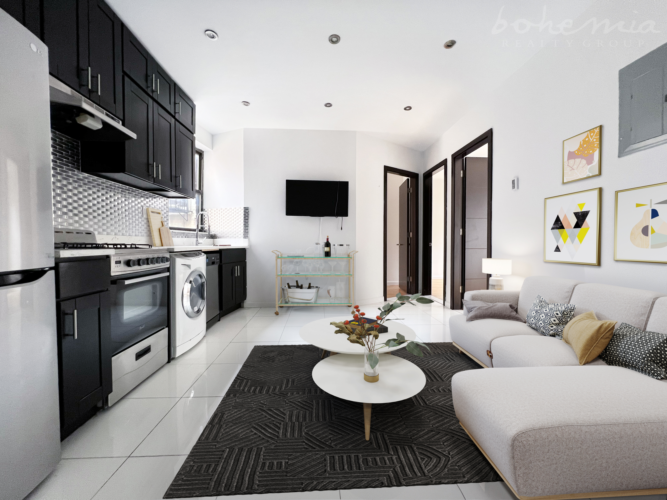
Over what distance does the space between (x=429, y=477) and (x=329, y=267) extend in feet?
11.7

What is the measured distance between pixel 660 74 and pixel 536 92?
3.43ft

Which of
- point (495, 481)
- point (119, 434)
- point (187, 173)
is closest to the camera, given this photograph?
point (495, 481)

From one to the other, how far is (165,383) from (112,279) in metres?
0.89

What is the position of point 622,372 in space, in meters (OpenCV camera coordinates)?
(1.44, 0.61, 1.40)

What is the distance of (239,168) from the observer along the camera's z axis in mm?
4576

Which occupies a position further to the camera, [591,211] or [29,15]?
[591,211]

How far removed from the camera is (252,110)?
3887 mm

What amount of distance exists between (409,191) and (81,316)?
16.7 ft

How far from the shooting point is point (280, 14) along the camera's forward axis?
223 centimetres

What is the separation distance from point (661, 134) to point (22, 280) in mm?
3363

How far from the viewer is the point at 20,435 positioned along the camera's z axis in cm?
107

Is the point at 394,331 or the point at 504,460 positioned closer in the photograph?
the point at 504,460

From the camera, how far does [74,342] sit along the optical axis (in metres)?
1.43

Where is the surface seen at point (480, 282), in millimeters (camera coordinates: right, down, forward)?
(2268, 500, 4318)

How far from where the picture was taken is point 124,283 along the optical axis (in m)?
1.87

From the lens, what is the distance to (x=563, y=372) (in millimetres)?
1410

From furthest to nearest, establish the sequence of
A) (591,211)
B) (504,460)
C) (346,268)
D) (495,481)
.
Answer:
(346,268) → (591,211) → (495,481) → (504,460)

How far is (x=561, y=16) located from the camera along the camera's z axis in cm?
221

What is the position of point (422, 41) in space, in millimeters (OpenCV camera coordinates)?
(793, -1860, 2494)

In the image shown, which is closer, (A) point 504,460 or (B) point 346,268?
(A) point 504,460

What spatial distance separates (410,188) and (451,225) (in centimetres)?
141

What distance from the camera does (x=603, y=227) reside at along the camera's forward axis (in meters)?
2.06
